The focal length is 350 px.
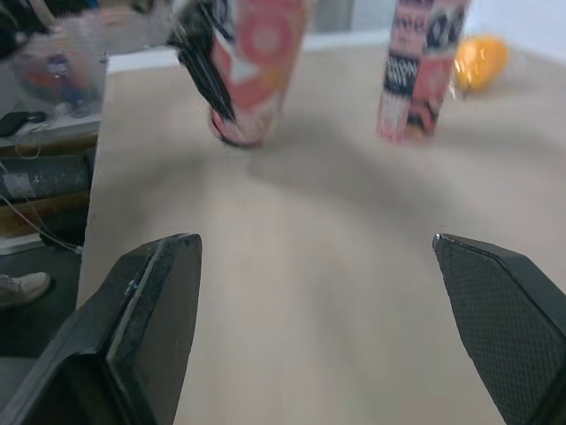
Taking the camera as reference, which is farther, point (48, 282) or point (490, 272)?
point (48, 282)

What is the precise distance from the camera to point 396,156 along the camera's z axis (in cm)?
36.6

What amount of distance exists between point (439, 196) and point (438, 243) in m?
0.231

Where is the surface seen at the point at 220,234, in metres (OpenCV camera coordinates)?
(-0.051, 0.016, 0.275)

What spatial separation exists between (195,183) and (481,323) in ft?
0.948

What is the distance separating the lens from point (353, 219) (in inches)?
11.31

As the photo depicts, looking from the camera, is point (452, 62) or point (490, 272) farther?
point (452, 62)

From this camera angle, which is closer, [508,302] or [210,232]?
[508,302]

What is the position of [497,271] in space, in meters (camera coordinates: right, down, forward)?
(0.045, 0.012, 0.073)

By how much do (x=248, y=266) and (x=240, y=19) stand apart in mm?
177

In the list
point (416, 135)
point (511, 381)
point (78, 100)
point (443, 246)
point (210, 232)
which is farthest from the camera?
point (78, 100)

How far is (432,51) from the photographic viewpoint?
1.057ft

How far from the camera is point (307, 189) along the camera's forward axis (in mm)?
320

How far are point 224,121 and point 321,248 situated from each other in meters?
0.158

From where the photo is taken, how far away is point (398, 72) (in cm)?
34.4

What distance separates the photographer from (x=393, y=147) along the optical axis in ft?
1.253

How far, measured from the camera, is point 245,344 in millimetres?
200

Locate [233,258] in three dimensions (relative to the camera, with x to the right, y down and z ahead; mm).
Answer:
(-38, 32, 255)

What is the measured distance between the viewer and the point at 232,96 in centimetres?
29.8

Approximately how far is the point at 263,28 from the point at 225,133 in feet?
0.384

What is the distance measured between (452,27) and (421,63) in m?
0.039

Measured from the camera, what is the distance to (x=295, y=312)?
0.217 metres

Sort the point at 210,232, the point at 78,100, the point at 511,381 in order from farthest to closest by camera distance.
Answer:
the point at 78,100, the point at 210,232, the point at 511,381
